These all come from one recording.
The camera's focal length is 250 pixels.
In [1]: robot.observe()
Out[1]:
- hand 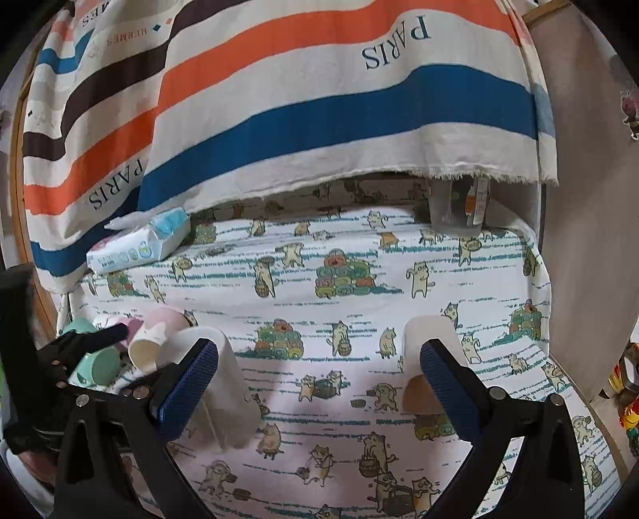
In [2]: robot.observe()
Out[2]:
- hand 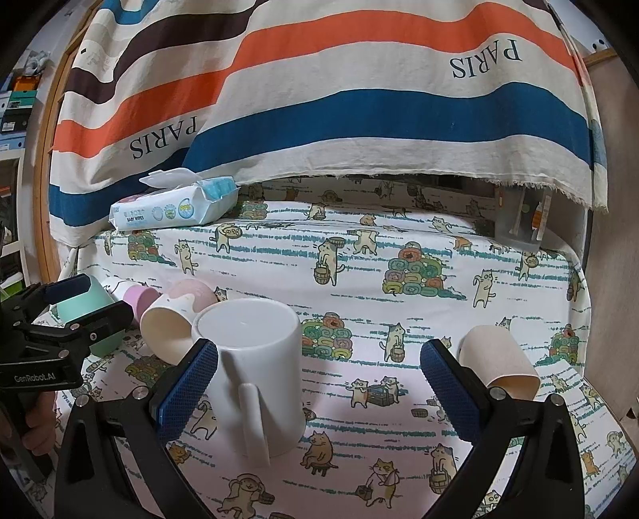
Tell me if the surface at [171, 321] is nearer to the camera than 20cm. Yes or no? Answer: no
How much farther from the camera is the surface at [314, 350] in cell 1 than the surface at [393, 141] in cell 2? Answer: 7.6cm
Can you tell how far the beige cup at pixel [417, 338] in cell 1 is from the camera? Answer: 24.8cm
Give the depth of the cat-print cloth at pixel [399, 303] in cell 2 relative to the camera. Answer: 27.8cm
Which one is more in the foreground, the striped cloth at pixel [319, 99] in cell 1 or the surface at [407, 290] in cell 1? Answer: the striped cloth at pixel [319, 99] in cell 1
